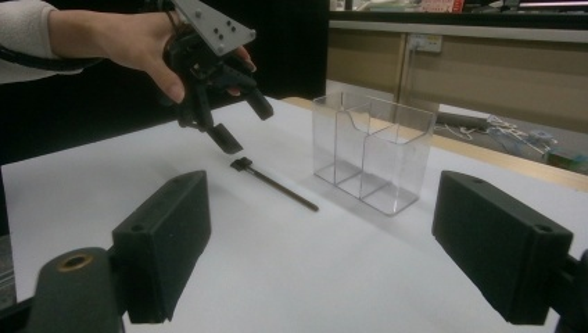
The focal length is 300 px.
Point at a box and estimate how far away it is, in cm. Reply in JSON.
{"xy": [386, 168], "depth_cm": 30.2}
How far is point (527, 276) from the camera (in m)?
0.069
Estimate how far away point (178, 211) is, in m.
0.071
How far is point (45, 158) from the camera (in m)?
0.467
